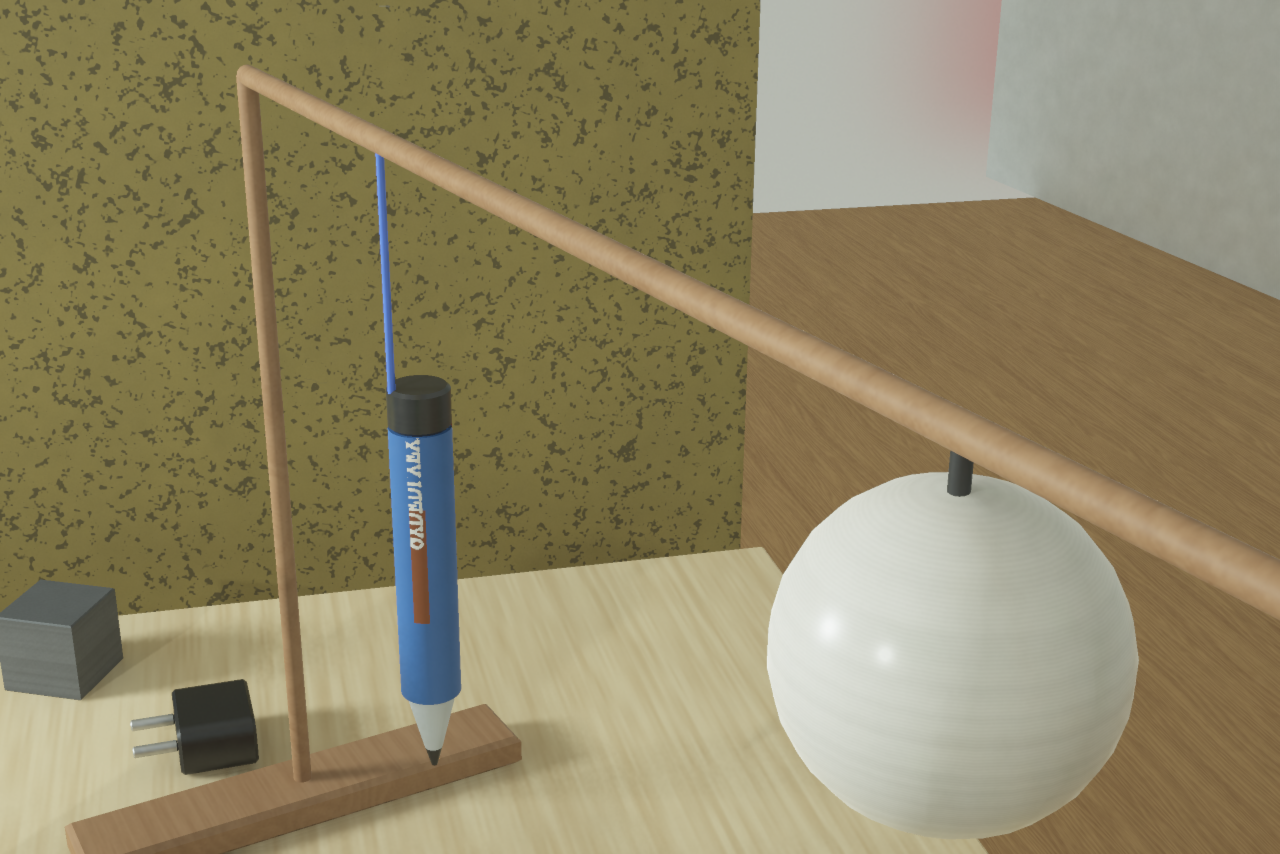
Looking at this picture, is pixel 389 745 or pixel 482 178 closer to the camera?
pixel 482 178

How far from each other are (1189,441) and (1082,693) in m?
3.354

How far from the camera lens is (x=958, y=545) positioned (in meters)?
0.226

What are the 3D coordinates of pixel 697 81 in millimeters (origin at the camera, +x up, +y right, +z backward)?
(162, 27, -766)

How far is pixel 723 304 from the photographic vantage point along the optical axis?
0.278 meters

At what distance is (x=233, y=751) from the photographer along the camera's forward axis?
0.605m

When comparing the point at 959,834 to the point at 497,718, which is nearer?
the point at 959,834

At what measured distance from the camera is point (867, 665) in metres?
0.225

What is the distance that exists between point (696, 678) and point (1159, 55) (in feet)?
14.426

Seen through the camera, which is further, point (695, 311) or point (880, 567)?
point (695, 311)

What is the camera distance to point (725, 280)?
807 mm

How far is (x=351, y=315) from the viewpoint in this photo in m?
0.766

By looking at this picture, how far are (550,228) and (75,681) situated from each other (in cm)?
40.9

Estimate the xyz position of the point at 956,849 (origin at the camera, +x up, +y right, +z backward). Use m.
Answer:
(-0.148, 0.111, -0.570)

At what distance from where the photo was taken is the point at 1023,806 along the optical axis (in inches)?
9.01

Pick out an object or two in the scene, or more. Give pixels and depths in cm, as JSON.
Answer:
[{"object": "ball", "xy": [952, 656], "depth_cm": 22.0}, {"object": "charger", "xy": [206, 728], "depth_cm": 60.1}]

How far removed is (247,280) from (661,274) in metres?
0.490

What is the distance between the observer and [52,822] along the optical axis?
1.900 feet
